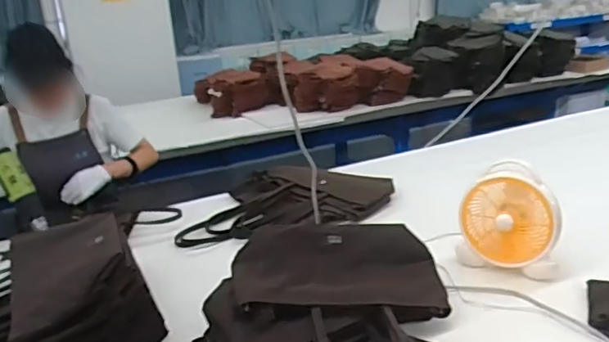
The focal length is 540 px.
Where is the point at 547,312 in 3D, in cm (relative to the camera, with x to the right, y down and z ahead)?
(50.0, 29.1, 112.0)

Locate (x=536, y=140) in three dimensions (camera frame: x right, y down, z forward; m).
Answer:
(1.090, -0.144, 2.555)

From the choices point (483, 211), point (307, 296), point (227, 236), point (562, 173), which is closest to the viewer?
point (307, 296)

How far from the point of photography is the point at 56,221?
206.6 centimetres

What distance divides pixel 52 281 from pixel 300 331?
602 millimetres

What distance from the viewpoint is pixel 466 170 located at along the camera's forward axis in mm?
2203

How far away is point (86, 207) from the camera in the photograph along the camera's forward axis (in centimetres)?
224.6

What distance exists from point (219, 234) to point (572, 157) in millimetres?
1454

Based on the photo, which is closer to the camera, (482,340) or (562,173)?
(482,340)

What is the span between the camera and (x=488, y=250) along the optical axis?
1.29 meters

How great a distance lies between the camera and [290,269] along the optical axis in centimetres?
110.7

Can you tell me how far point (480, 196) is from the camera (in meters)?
1.35

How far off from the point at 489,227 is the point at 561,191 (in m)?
0.68

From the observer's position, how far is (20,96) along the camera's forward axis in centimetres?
176.5

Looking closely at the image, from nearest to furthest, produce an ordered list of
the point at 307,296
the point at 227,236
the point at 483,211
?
the point at 307,296 → the point at 483,211 → the point at 227,236

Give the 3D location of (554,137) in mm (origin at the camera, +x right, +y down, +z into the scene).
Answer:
(1179, -156, 2562)

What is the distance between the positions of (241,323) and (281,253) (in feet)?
0.61

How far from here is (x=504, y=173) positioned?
1.25 m

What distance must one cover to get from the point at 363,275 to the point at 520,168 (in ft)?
1.46

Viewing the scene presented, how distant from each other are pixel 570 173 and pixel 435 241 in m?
0.88

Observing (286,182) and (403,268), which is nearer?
(403,268)

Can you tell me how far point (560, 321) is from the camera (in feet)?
3.56
